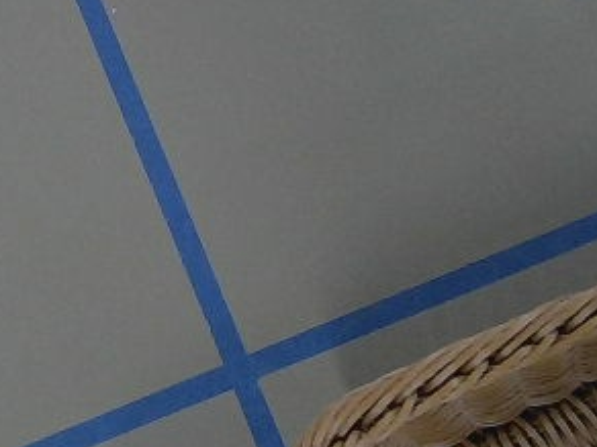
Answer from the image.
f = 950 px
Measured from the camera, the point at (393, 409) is 310 millimeters away.
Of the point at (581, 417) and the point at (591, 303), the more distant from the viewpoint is the point at (581, 417).
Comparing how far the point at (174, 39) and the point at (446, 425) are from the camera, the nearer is the point at (446, 425).
